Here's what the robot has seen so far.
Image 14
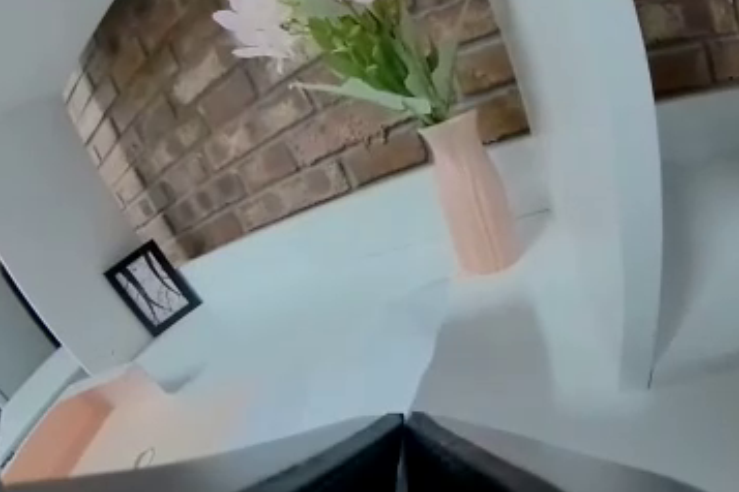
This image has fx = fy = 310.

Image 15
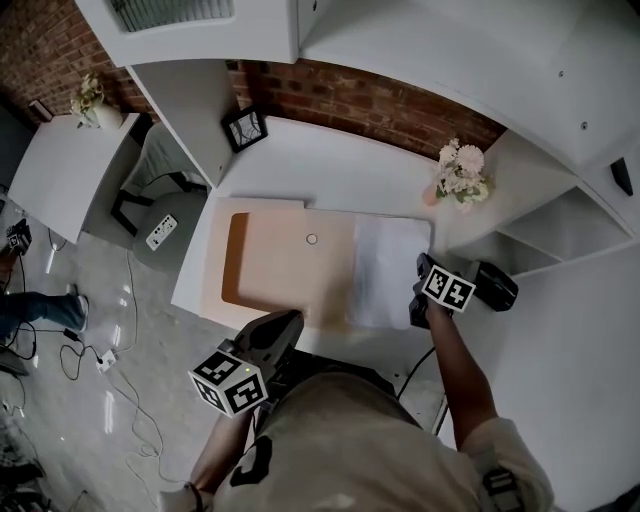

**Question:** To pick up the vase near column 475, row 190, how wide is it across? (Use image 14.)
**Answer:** 5.1 cm.

